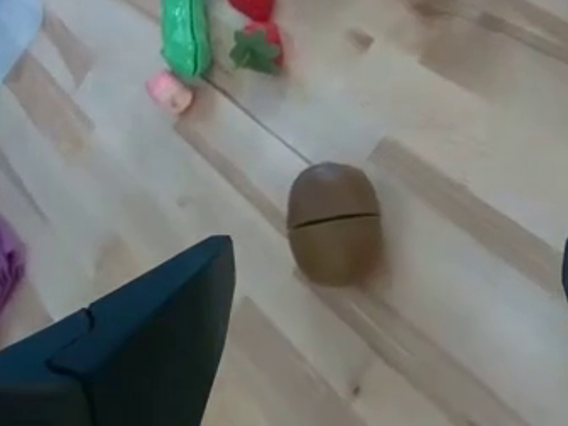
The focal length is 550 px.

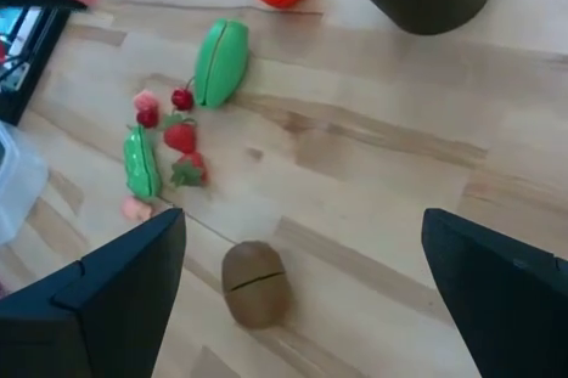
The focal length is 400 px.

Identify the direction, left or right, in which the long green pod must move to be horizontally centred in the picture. Right.
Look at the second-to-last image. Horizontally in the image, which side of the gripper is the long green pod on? Left.
